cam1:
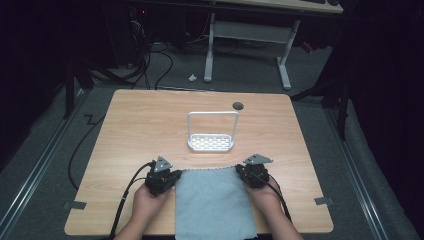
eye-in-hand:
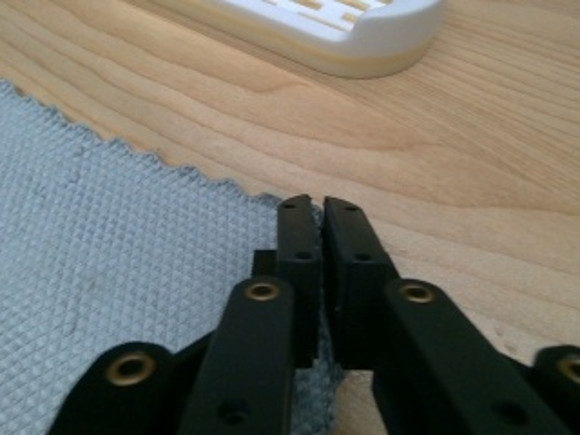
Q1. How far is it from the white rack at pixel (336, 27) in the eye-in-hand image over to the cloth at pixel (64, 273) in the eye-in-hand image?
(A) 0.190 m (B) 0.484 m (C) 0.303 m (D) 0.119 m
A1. (D)

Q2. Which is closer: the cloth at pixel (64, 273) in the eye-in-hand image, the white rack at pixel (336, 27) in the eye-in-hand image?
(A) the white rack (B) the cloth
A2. (B)

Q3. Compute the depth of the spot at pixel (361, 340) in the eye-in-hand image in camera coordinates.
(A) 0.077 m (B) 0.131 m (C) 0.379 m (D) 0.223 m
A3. (A)

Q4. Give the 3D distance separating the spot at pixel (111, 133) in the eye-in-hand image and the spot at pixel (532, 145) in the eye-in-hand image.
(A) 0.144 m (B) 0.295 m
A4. (A)

